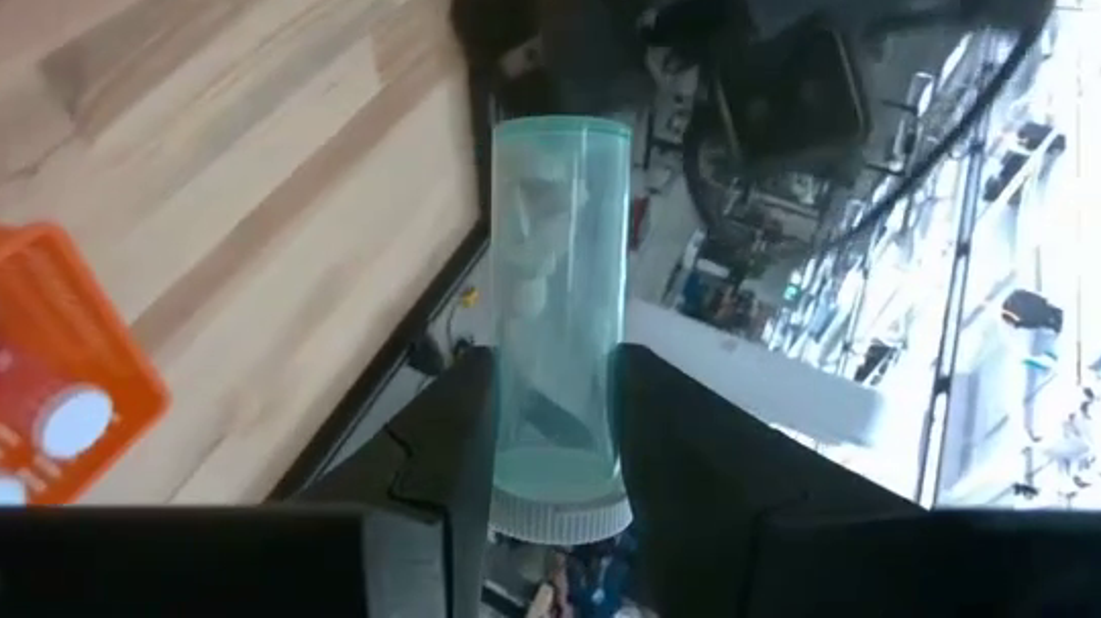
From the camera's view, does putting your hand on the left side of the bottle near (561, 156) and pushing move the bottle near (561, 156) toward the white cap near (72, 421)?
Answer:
no
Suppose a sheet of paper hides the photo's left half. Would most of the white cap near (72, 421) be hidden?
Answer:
yes
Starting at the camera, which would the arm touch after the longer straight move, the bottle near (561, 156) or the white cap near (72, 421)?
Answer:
the white cap
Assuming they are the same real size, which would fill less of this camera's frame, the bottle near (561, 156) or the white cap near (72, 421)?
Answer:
the white cap
